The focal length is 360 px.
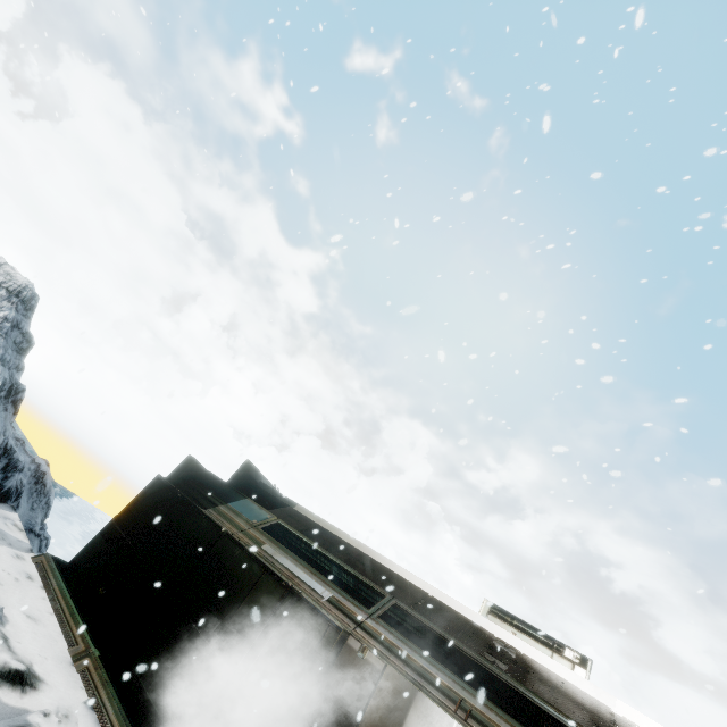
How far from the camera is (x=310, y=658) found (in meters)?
5.73

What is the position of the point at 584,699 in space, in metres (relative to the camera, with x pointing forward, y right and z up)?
(6.30, 3.83, -5.81)

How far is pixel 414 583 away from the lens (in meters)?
8.91

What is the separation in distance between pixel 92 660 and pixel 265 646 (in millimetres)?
3036

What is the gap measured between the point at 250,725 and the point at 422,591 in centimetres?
435

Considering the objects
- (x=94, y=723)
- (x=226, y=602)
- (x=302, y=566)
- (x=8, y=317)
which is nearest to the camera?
(x=94, y=723)

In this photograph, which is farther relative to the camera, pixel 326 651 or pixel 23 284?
pixel 23 284

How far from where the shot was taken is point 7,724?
4.45m

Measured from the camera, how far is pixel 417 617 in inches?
261

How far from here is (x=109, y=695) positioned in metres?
5.73

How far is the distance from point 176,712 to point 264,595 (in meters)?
1.95

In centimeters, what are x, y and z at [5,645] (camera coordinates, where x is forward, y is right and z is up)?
(525, -518, -408)

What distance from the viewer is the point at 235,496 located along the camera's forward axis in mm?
10078

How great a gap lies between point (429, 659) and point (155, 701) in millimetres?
4615

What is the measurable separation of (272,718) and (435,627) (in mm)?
2893

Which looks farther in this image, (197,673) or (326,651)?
(197,673)

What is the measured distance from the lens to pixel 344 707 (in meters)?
5.32

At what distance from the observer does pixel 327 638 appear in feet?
19.2

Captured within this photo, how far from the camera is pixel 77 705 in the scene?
5387mm

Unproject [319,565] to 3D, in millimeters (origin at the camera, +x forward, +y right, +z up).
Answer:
(12664, -1524, -7025)

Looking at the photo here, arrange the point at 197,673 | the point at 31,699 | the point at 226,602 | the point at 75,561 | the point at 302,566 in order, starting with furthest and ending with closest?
the point at 75,561
the point at 302,566
the point at 226,602
the point at 197,673
the point at 31,699

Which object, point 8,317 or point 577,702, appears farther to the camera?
point 8,317

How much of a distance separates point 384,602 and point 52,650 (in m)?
5.67
